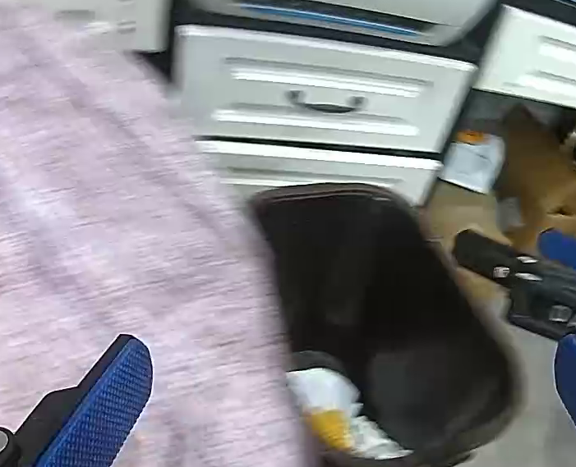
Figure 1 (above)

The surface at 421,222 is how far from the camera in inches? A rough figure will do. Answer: 20 inches
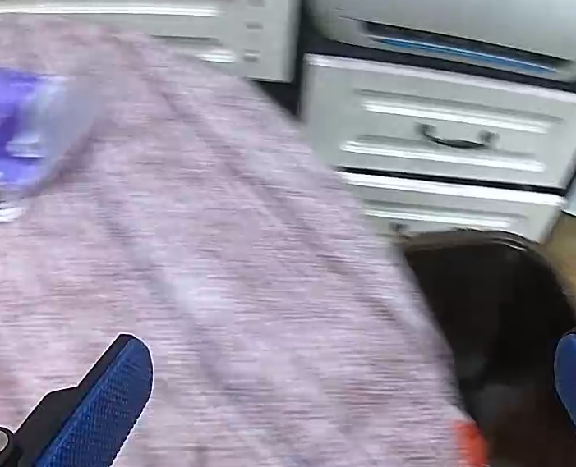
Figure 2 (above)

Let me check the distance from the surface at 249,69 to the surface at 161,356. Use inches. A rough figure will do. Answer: 19 inches
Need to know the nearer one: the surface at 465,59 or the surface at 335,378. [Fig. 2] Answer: the surface at 335,378
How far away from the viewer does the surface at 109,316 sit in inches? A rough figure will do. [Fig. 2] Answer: 8 inches
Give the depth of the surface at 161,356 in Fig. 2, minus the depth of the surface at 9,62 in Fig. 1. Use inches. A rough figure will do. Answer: -4 inches
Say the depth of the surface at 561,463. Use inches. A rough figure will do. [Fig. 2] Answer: 17 inches
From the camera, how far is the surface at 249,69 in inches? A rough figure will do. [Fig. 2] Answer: 24 inches
